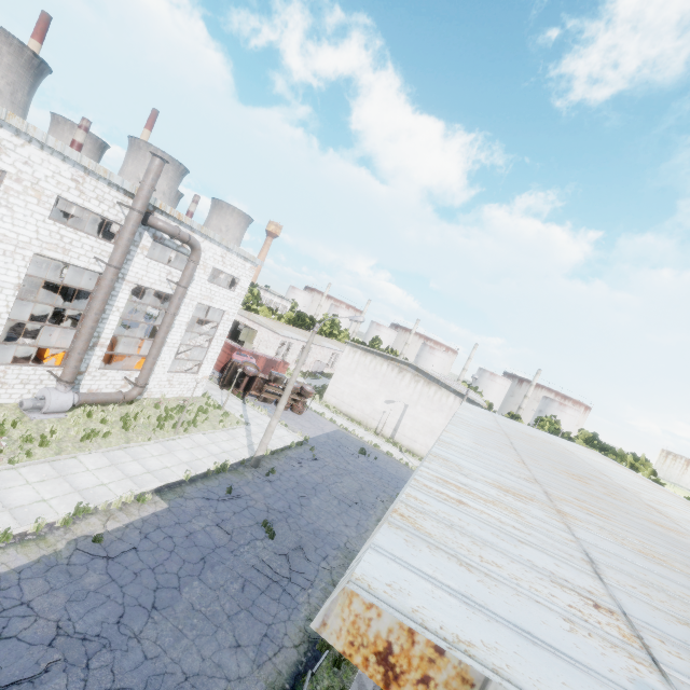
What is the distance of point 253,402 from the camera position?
95.8 ft

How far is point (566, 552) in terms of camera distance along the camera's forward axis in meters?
3.04

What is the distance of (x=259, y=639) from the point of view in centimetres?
1017

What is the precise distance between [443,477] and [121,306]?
19602 millimetres

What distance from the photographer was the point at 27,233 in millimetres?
13719

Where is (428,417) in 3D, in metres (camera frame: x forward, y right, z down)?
(37.22, 9.01, 7.85)

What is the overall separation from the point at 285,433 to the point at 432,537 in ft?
83.5

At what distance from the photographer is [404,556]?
2.08 metres

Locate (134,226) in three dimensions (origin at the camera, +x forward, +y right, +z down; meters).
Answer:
(15.90, -9.71, -5.44)

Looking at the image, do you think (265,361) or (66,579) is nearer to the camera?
(66,579)

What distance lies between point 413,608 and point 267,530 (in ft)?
49.8

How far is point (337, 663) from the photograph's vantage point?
1036cm

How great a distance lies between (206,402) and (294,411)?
31.2 feet

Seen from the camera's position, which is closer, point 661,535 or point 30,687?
point 661,535

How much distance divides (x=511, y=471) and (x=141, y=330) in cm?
4041

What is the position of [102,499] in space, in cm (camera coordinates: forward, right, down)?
(1265, -887, 567)

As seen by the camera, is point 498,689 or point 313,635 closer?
point 498,689

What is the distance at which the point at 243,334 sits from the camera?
45.5m

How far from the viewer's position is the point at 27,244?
13852 mm

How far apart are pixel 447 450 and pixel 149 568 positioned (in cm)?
1081

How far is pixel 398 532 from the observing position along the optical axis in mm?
2352

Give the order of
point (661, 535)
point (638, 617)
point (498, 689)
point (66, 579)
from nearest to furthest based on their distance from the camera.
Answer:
point (498, 689)
point (638, 617)
point (661, 535)
point (66, 579)

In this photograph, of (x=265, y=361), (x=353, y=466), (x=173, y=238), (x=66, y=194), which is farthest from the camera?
(x=265, y=361)
